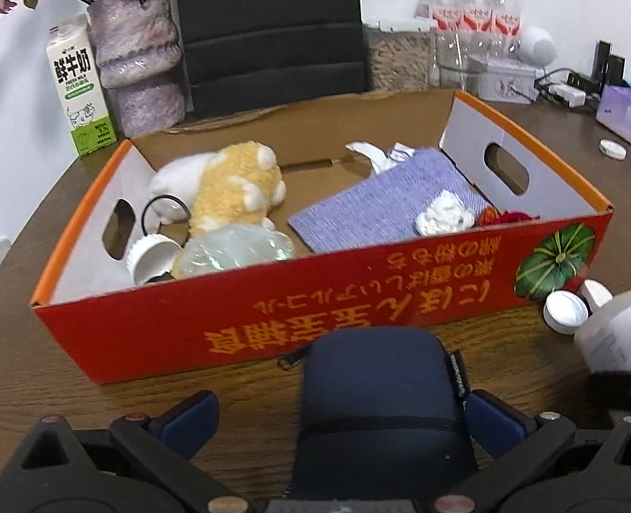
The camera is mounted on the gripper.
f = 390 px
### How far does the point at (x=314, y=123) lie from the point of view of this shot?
About 35.9cm.

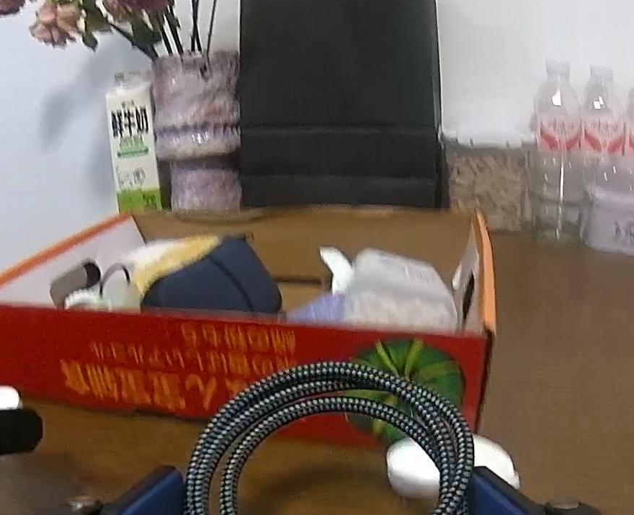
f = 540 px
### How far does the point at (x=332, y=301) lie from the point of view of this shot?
About 39.4cm.

